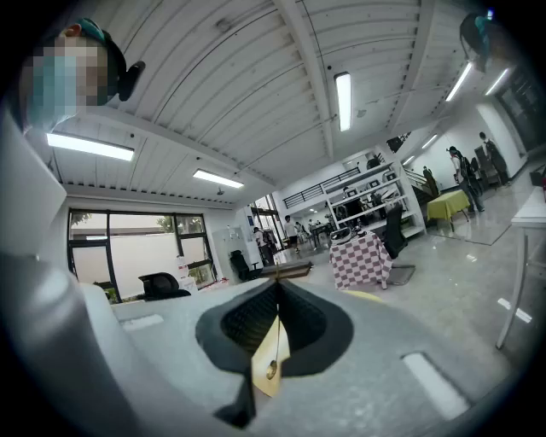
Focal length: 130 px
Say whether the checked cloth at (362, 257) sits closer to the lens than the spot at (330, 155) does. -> yes
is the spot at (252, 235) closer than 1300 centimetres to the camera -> yes
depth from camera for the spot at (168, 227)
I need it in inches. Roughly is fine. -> From the viewpoint of this photo, the spot at (168, 227) is 120 inches away.
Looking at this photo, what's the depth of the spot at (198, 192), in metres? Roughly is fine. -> The spot at (198, 192) lies at roughly 3.31 metres from the camera.
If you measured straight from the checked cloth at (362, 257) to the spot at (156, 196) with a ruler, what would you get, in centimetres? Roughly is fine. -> Going straight from the checked cloth at (362, 257) to the spot at (156, 196) covers 438 centimetres.
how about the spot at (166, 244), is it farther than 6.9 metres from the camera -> no
